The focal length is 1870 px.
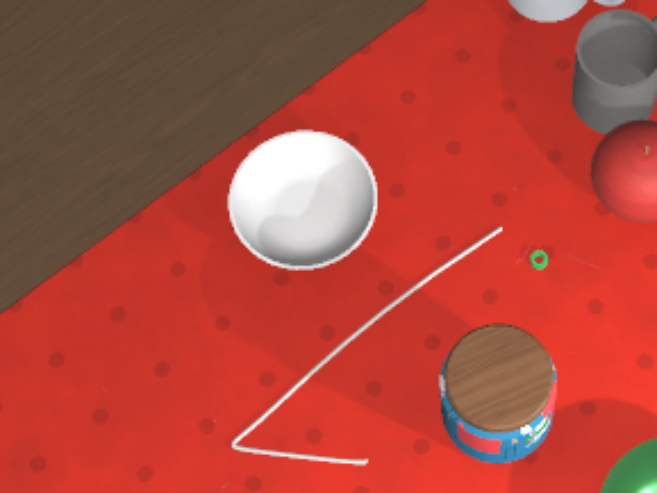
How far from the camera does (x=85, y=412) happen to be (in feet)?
4.817

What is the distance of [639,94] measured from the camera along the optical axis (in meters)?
1.448

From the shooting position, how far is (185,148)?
2.561 meters

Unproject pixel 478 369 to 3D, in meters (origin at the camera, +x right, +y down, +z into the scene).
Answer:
(0.109, 0.089, 1.355)

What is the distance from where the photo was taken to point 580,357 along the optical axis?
4.768 feet

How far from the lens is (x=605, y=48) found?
1514 millimetres

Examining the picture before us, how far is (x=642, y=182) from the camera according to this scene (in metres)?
1.426

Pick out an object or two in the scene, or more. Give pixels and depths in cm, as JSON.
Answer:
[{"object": "mug", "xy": [619, 62], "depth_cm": 153.3}]

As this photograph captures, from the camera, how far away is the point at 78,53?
2.622 meters

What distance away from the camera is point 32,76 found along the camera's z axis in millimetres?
2615
